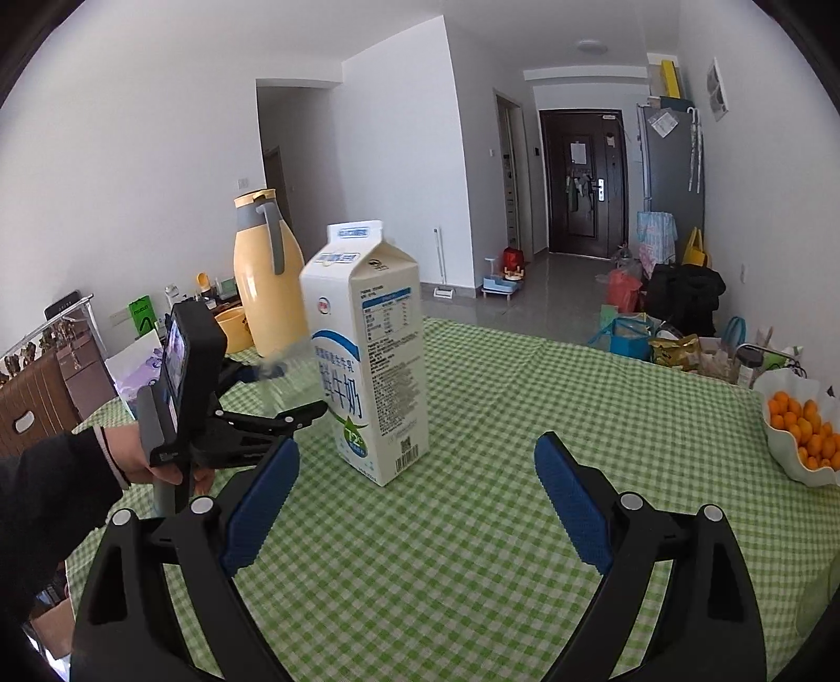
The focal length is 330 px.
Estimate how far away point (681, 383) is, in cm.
35.4
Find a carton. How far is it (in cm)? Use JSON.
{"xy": [368, 357], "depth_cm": 23.4}
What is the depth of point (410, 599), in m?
0.188
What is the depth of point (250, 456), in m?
0.209
